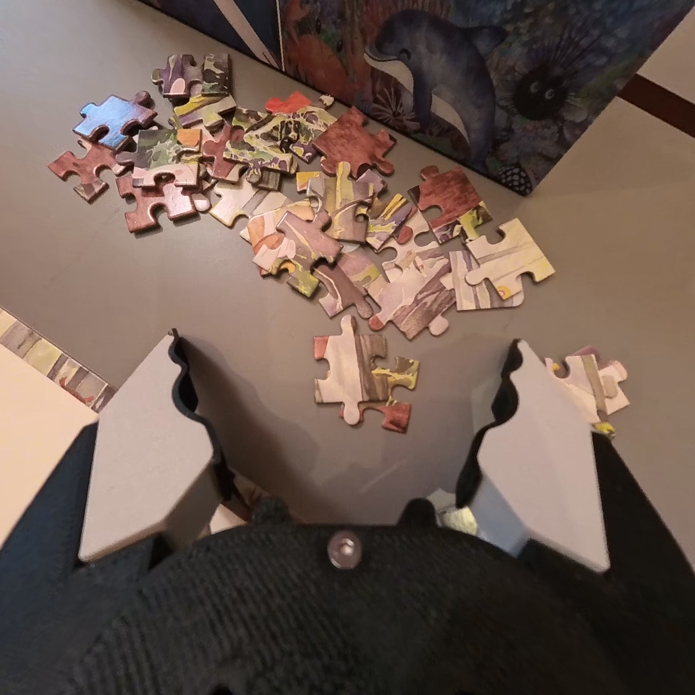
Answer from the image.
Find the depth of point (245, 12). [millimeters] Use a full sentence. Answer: Seen from the camera, point (245, 12) lies at a depth of 148 mm.
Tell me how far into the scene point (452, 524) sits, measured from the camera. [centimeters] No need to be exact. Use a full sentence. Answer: Looking through the camera, point (452, 524) is about 13 cm away.
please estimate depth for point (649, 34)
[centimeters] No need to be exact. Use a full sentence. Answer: The z-distance from the camera to point (649, 34) is 9 cm.
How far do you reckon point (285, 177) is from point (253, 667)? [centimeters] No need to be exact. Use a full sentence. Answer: In the real scene, point (285, 177) and point (253, 667) are separated by 18 cm, point to point.
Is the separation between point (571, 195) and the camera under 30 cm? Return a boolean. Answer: True
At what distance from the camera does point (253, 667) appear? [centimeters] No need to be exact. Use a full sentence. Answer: In this image, the depth of point (253, 667) is roughly 4 cm.
